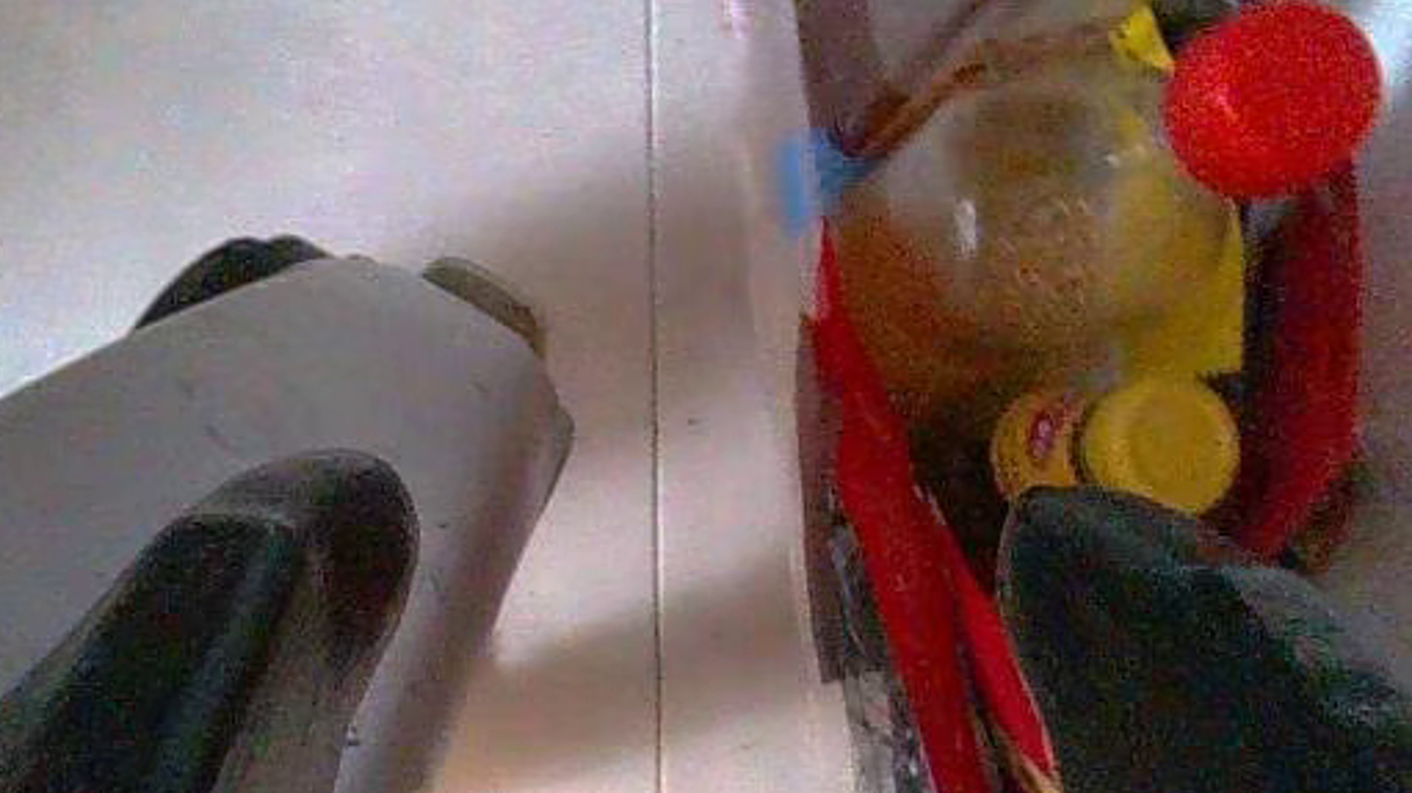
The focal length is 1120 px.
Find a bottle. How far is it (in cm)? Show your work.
Location: (1153, 437)
Opposite edges: (997, 430), (1237, 449)
Size in the image = sqrt((1237 - 997)^2 + (449 - 430)^2) = 241 px
Physical size: about 5.1 cm
Depth = focal length * physical size / size in the image = 1120 * 5.1 / 241 = 23.7 cm
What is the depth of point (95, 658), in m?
0.067
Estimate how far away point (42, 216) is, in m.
0.556
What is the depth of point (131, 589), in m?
0.073
